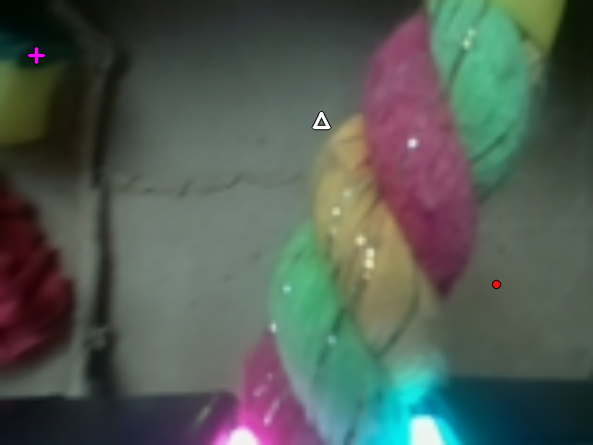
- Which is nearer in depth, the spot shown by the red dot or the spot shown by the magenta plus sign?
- the spot shown by the magenta plus sign
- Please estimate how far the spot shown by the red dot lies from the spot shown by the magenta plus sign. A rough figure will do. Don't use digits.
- fifteen centimetres
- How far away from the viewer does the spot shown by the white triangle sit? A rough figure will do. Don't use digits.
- seventeen centimetres
